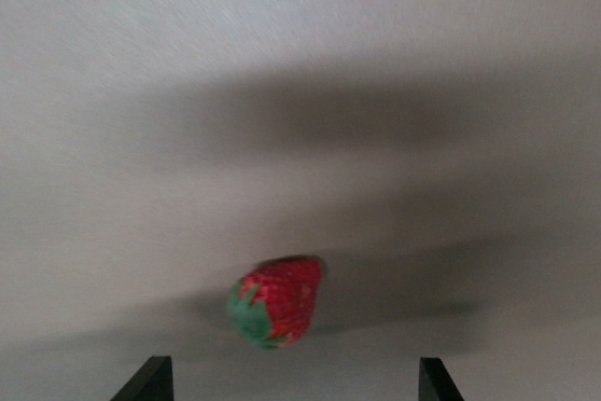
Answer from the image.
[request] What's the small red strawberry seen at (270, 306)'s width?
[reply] 3.2 centimetres
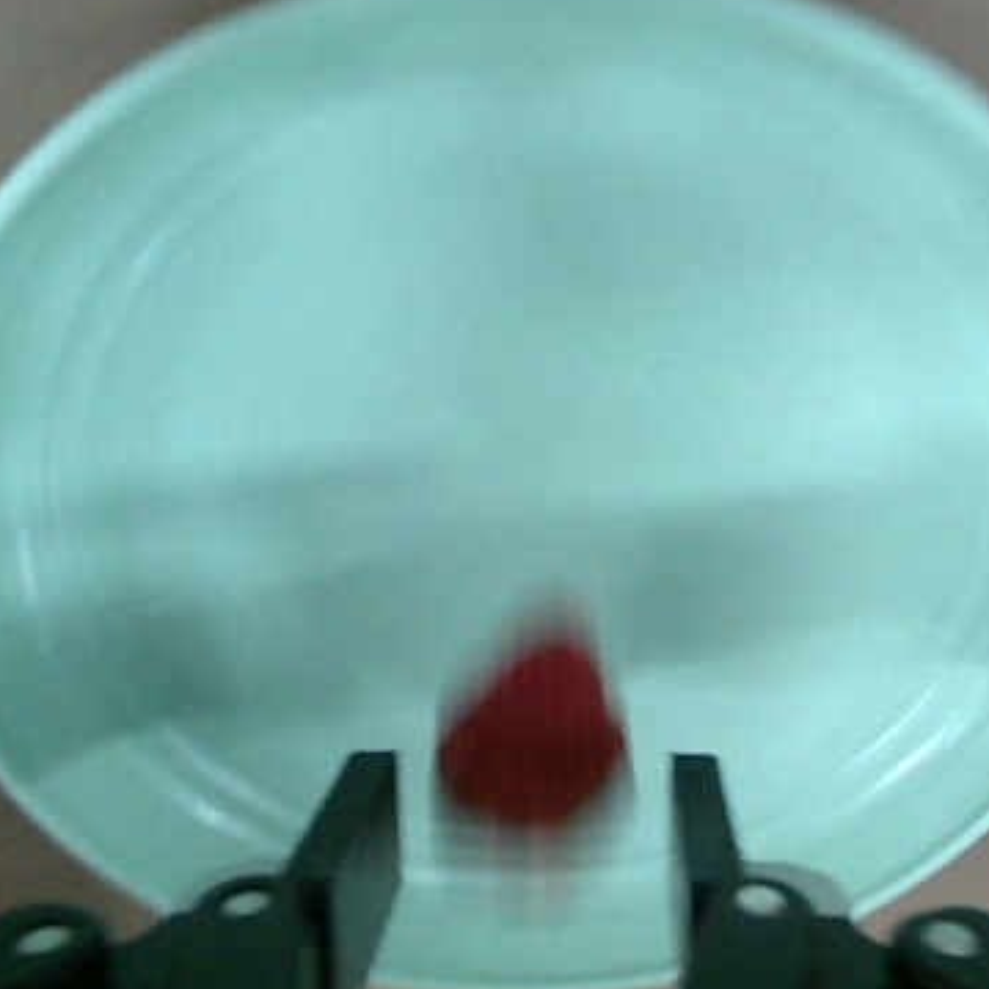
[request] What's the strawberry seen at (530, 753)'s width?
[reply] 3.0 centimetres
